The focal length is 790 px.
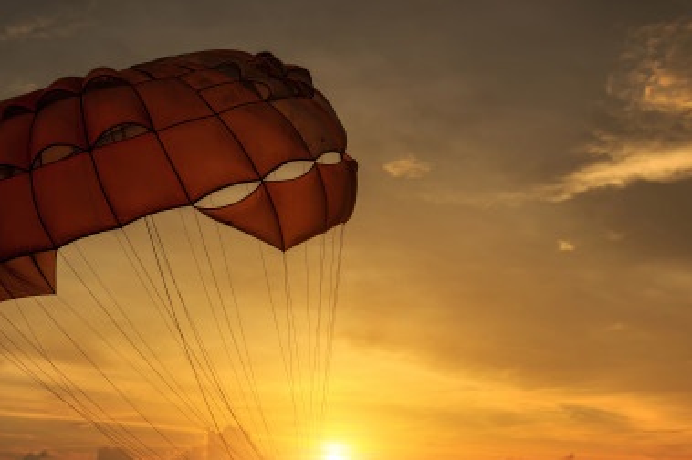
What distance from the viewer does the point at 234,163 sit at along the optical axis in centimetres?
1392

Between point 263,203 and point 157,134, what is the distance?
10.5 ft

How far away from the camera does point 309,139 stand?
1529 cm

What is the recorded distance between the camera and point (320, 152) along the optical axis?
15.4 m

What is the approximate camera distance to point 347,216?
59.1 feet

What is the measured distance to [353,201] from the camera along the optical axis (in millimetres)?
18172

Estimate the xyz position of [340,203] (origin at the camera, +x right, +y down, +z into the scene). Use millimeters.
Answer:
(-135, -580, 17465)

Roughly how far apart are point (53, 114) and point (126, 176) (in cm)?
162

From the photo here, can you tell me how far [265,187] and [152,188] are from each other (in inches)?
118

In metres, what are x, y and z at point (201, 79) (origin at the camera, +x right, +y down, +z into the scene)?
(-2.71, -2.82, 14.86)

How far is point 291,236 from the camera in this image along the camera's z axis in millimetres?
16873

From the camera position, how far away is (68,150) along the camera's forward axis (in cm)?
1437

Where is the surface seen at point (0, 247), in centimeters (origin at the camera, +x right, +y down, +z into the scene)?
(-628, 31, 1409)

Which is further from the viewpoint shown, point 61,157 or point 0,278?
point 0,278

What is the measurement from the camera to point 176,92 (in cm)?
1427

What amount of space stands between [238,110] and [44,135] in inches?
135

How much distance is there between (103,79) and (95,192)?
2026 mm

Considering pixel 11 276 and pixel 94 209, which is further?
pixel 11 276

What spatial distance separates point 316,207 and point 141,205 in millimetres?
4311

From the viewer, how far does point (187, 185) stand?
13.9m

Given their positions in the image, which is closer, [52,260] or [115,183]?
[115,183]
